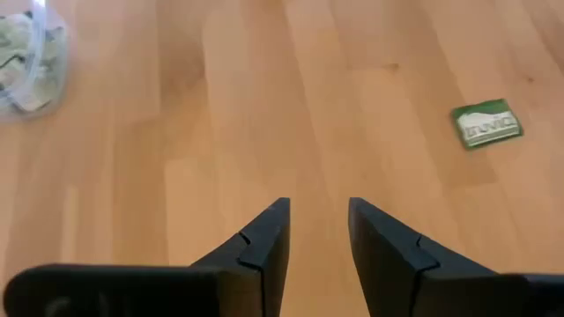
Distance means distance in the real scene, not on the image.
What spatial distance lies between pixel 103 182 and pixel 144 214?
5.2 cm

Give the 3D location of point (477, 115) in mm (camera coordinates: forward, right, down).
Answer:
(253, 172, -41)

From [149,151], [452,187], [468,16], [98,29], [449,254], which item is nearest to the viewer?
[449,254]

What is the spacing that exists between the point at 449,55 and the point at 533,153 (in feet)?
0.38

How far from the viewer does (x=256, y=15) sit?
0.30m

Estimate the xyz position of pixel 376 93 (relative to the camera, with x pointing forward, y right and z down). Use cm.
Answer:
(26.9, 8.7, -6.4)

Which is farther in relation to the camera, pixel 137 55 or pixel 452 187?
pixel 137 55

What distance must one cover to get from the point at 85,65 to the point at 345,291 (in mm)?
336

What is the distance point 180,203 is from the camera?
247mm

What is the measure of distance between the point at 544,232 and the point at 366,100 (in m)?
0.18

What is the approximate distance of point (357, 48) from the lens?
0.935 feet

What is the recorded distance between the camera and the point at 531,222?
8.84 inches

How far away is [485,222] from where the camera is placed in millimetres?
227

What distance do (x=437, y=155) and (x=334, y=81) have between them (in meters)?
0.12

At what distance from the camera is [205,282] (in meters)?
0.03

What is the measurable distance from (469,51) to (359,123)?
5.30 inches

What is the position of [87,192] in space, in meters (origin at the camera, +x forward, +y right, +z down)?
(0.255, -0.178, 0.028)

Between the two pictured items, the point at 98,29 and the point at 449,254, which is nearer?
the point at 449,254

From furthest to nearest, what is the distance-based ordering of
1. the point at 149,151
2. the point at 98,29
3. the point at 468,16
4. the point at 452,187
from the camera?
the point at 98,29 → the point at 468,16 → the point at 149,151 → the point at 452,187

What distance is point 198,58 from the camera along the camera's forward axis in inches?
11.50

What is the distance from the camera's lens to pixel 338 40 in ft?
0.95

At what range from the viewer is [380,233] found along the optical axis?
73mm

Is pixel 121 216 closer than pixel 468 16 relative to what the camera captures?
Yes
